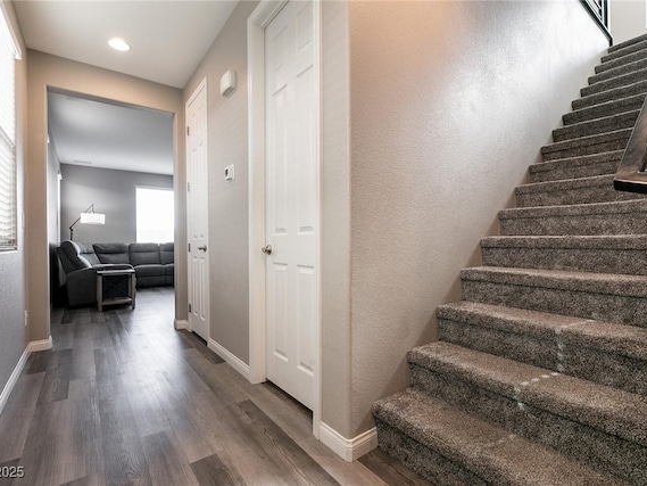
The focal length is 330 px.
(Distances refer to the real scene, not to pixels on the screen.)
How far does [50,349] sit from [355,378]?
2.93 m

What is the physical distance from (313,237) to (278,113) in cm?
88

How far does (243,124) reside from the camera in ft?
7.45

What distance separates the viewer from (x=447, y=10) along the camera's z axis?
5.95ft

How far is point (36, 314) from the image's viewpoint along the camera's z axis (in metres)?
2.87

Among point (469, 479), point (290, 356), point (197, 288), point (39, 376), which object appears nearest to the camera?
point (469, 479)

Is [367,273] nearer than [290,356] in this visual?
Yes

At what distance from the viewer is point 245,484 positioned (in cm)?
126

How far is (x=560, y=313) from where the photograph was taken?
151 cm

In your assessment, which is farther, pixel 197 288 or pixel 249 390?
pixel 197 288

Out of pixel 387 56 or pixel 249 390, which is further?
pixel 249 390

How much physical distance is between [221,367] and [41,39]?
307cm

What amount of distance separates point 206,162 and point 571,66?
3.50 meters

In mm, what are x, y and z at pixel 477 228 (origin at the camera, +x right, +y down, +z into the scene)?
(943, -91, 2002)

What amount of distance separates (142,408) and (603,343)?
220cm

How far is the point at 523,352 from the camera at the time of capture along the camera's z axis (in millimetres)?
1404

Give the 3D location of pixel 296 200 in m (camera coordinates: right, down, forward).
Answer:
(-0.15, -0.24, 1.86)

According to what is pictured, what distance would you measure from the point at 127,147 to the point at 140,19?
4.00m

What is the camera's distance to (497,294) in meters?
1.73

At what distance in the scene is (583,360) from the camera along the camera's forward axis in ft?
4.06

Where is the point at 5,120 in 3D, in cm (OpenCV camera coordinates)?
(-213, -82, 219)

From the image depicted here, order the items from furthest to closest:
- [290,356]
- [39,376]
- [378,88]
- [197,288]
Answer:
[197,288] → [39,376] → [290,356] → [378,88]

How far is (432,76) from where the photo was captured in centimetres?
171
